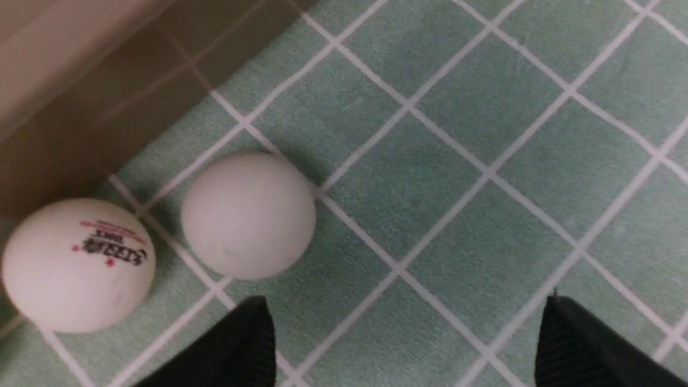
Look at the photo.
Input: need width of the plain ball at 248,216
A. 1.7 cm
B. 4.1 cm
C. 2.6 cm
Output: B.
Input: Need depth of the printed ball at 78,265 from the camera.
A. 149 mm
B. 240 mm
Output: A.
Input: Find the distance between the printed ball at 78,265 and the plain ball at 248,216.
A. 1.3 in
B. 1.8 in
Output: B.
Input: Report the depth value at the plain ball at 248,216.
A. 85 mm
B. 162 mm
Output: B.
